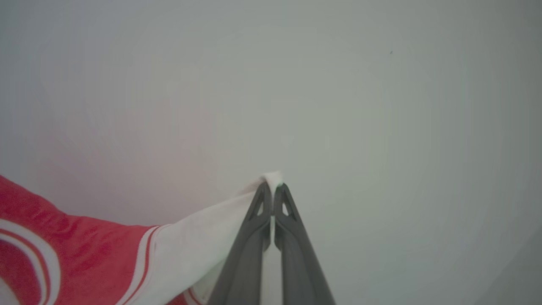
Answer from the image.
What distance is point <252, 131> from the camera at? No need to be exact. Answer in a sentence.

The camera sees point <252, 131> at a depth of 204 millimetres.

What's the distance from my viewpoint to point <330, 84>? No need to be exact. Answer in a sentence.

From the lens, point <330, 84> is about 219 millimetres away.

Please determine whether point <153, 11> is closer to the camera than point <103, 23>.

no

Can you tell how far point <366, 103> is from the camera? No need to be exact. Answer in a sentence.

In camera coordinates, point <366, 103> has a depth of 229 millimetres.

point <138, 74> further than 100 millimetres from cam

yes

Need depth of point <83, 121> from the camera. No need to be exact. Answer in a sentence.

Along the camera's viewing axis, point <83, 121> is 222 millimetres out.

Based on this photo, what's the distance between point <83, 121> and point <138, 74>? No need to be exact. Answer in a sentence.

The straight-line distance between point <83, 121> and point <138, 74> is 90 millimetres.

